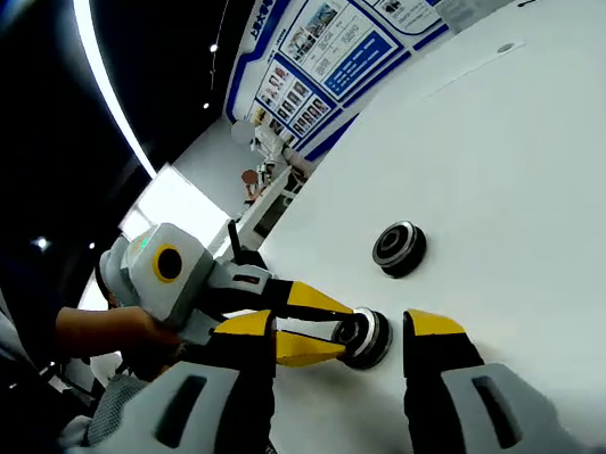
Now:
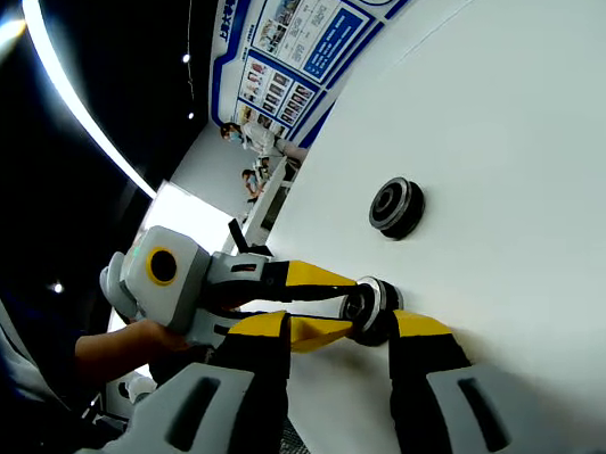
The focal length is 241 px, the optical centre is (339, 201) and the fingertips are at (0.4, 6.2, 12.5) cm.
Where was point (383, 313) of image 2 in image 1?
[375, 341]
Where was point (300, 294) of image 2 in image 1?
[297, 313]
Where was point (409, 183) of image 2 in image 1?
[415, 228]
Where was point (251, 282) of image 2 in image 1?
[252, 294]
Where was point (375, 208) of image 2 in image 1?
[379, 246]
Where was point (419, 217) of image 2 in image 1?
[420, 261]
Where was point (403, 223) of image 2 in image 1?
[405, 264]
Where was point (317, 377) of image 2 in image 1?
[303, 395]
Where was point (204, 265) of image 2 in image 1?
[206, 268]
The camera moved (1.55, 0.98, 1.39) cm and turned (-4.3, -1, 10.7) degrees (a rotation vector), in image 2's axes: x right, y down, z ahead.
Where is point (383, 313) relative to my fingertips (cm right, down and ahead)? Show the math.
Match in image 1: (375, 341)
Lens distortion: too large to triangulate
Depth by eye ~ 11.9 cm
Right of the camera ~ 2.4 cm
Down from the camera ~ 6.1 cm
From the fingertips = (right, down, depth) - fingertips = (2.4, 6.1, 11.9) - (0.4, 6.2, 12.5) = (2.0, -0.1, -0.6) cm
If I closed now, would that point be between the fingertips? yes
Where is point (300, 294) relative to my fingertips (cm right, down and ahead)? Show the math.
Match in image 1: (297, 313)
Lens distortion: too large to triangulate
Depth by eye ~ 14.9 cm
Right of the camera ~ -2.6 cm
Down from the camera ~ 6.1 cm
From the fingertips = (right, down, depth) - fingertips = (-2.6, 6.1, 14.9) - (0.4, 6.2, 12.5) = (-3.0, -0.1, 2.4) cm
If I closed now, would that point be between the fingertips? no
